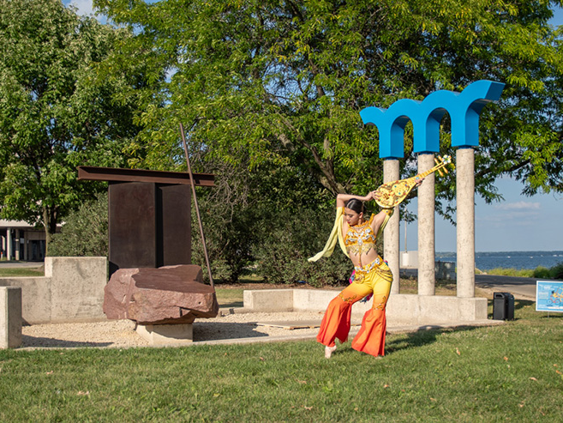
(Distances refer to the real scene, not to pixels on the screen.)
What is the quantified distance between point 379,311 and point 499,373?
1559mm

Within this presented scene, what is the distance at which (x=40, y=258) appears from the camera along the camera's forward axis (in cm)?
6833

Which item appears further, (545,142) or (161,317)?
(545,142)

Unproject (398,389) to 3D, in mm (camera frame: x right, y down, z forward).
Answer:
(1113, 1703, 5840)

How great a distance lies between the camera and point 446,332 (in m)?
9.68

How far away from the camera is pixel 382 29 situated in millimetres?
17556

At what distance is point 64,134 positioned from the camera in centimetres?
2509

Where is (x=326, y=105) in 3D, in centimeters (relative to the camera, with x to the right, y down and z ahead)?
(123, -286, 1655)

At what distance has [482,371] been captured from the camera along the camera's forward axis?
6.66m

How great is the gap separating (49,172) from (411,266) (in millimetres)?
28013

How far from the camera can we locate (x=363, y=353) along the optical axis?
7.89m

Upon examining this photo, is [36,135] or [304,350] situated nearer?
[304,350]

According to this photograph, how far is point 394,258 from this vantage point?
41.7 ft

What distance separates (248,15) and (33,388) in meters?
14.9

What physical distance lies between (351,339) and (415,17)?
399 inches

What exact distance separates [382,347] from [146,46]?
1701 cm

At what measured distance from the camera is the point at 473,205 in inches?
466

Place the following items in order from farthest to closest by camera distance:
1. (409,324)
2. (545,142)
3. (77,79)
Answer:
(77,79)
(545,142)
(409,324)

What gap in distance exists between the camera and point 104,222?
70.0ft

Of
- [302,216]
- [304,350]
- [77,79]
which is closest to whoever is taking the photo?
[304,350]

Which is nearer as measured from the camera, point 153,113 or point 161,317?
point 161,317

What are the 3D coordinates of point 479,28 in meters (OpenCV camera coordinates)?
(5.76, -5.31, 17.83)

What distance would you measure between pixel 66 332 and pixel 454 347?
642cm
